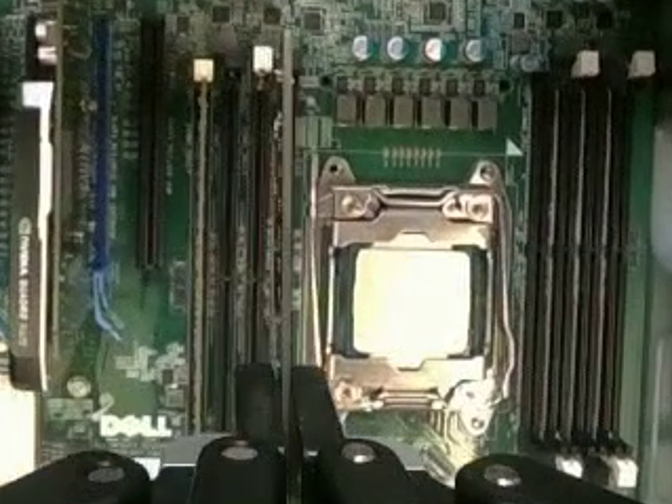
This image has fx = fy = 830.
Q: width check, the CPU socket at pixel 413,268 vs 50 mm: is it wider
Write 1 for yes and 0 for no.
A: 1
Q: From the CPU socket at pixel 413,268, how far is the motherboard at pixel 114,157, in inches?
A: About 4.6 in.
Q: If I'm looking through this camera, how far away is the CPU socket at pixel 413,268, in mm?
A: About 301 mm.
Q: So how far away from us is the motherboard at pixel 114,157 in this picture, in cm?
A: About 30.5 cm.
